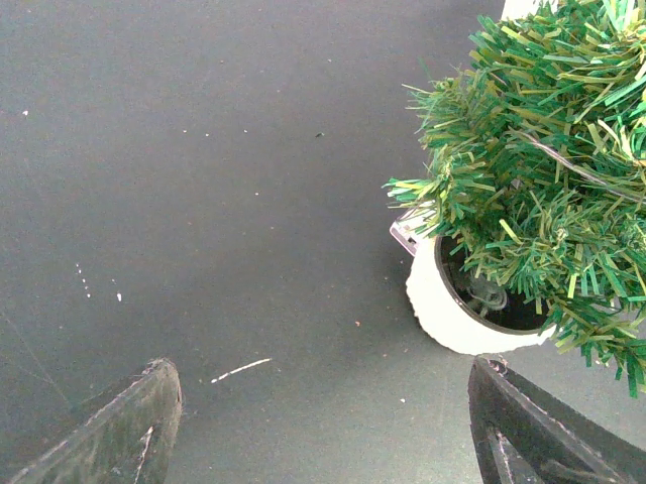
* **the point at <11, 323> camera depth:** 26.1 centimeters
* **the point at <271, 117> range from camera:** 39.5 centimeters
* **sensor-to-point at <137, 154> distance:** 34.6 centimeters
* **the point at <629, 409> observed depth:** 30.4 centimeters
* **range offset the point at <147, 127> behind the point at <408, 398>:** 8.2 centimeters
